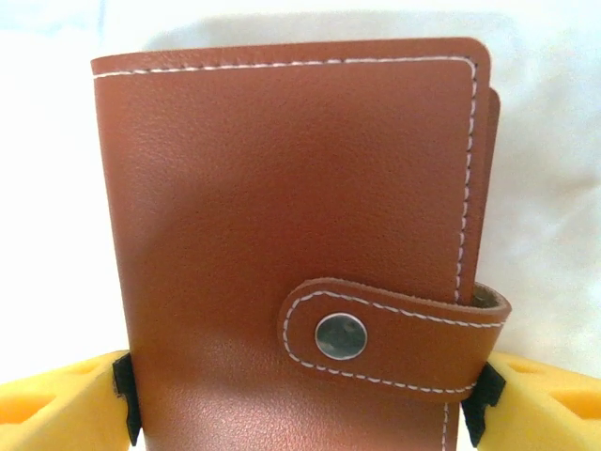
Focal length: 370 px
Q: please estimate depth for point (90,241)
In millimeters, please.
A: That's 91 mm.
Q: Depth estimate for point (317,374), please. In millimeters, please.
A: Its depth is about 71 mm.
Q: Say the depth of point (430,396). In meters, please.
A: It's about 0.071 m away.
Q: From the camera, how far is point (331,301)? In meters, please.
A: 0.066 m from the camera.
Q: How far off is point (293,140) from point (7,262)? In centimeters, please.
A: That's roughly 8.4 cm.
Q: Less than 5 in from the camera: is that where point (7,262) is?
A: yes
